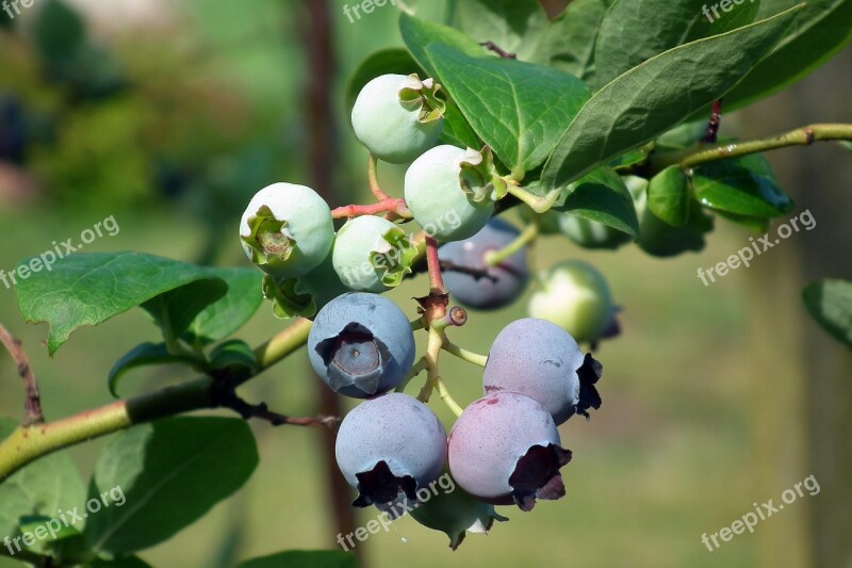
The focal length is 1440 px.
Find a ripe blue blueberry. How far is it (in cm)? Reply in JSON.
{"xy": [507, 451], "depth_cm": 18.1}
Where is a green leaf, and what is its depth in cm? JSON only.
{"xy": [98, 289], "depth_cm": 20.1}
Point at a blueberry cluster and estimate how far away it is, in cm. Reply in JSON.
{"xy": [383, 334], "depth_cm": 18.4}
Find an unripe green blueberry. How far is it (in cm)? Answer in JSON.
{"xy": [452, 191], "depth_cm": 18.8}
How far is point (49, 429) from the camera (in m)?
0.22
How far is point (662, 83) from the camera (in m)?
0.19
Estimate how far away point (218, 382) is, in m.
0.22
